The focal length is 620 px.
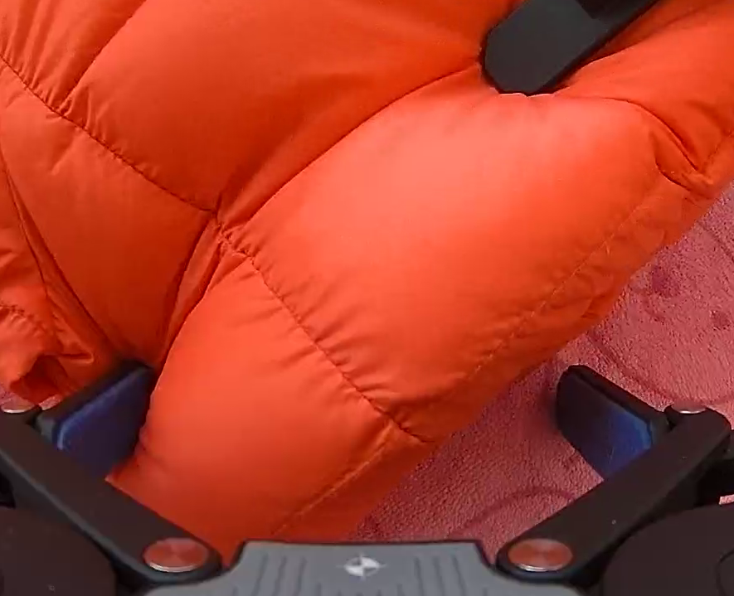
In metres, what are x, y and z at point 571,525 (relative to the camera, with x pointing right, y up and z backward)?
(0.024, -0.028, -0.069)

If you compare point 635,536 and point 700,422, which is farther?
point 700,422

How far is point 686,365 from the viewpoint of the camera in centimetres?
16.2

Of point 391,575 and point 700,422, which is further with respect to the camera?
point 700,422

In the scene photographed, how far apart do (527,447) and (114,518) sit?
11.2 centimetres

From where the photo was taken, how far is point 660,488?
2.91 inches

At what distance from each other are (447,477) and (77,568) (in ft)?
0.354

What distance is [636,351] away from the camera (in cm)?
16.4

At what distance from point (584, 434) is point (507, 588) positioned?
79 mm

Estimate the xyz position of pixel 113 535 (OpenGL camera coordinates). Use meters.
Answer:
(-0.030, -0.029, -0.065)

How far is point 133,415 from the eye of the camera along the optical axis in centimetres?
12.7

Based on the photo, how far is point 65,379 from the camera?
137 mm

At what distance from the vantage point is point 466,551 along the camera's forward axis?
0.064 m

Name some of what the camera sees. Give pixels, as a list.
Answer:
- puffy orange quilted jacket [279,35]

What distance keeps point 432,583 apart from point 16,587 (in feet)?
0.140

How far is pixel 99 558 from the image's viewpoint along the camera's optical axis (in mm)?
60

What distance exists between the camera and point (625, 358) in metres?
0.163
